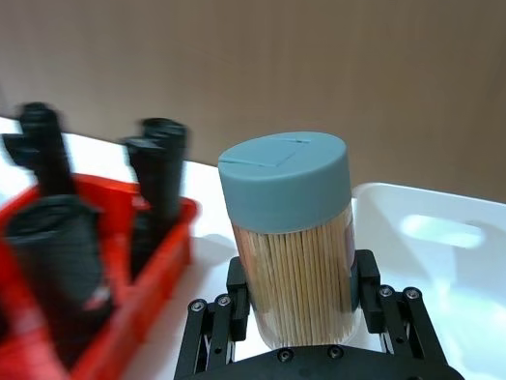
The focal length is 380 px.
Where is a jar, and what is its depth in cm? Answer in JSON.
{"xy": [286, 182], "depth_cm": 11.5}
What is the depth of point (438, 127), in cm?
45.7
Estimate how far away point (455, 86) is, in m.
0.429
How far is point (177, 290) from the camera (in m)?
0.383
